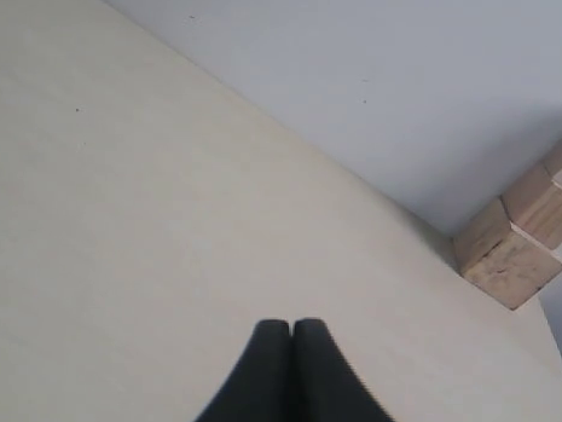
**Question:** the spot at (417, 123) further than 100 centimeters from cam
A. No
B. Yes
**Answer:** A. No

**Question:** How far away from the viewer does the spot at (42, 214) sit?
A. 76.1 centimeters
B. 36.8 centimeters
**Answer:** B. 36.8 centimeters

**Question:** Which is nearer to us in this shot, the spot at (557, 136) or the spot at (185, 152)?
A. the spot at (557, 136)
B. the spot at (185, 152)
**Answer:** B. the spot at (185, 152)

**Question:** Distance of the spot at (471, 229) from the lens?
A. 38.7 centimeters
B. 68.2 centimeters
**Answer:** B. 68.2 centimeters

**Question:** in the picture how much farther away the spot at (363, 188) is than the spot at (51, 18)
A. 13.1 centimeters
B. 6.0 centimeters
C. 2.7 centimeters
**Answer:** A. 13.1 centimeters

